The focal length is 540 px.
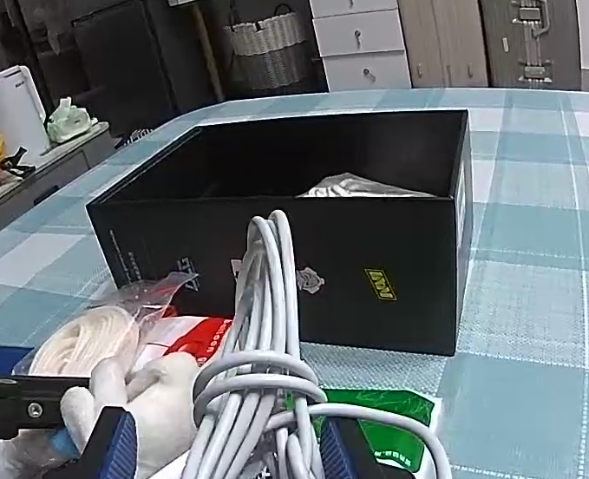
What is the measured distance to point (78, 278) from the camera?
346mm

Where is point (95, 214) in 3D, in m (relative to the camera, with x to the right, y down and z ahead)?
(-0.098, -0.013, 0.251)

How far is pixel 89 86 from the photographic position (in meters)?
2.544

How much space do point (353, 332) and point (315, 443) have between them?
12.6 cm

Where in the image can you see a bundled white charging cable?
(254, 473)

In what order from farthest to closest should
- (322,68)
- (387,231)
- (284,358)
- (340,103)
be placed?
(322,68)
(340,103)
(387,231)
(284,358)

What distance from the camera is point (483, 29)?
173.7cm

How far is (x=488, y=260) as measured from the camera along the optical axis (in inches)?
11.10

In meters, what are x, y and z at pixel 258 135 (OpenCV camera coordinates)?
(-0.021, -0.065, 0.328)

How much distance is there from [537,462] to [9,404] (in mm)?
183

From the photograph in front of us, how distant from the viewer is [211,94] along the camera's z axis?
2500 mm

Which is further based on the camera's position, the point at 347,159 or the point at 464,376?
the point at 347,159

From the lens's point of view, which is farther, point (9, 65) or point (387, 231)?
point (9, 65)

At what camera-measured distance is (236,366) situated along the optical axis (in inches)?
4.37

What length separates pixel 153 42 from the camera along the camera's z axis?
7.356 feet

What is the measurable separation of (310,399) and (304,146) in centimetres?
22.6

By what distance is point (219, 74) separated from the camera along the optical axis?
7.900 ft

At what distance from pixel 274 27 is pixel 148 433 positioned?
2119mm
